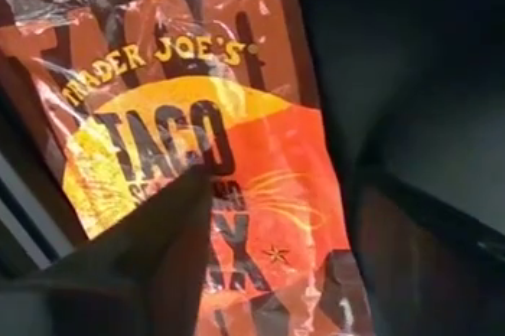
Q1. What distance is the taco packet at (258,151) from the robot's fingertips? Roughly is fine. Reply in plain English.
A1. Estimated at 9 mm.

